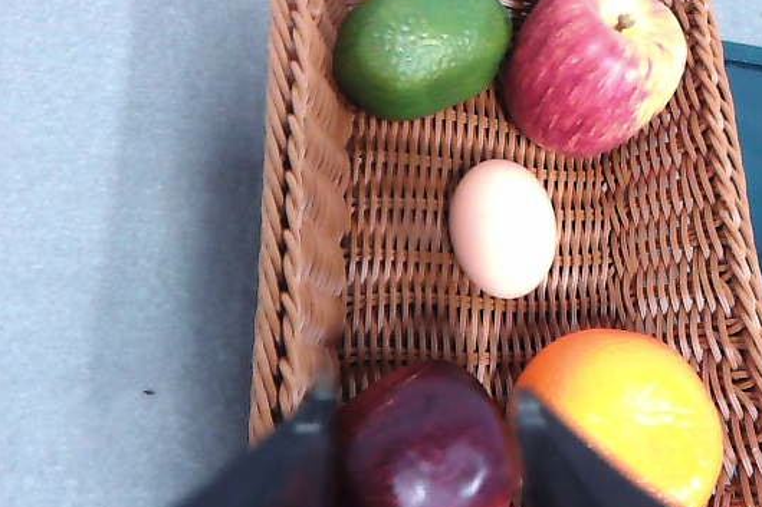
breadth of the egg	43 millimeters.
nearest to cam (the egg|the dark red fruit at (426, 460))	The dark red fruit.
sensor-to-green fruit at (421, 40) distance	253 millimeters.
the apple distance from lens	255 millimeters.
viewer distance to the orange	225 millimeters.
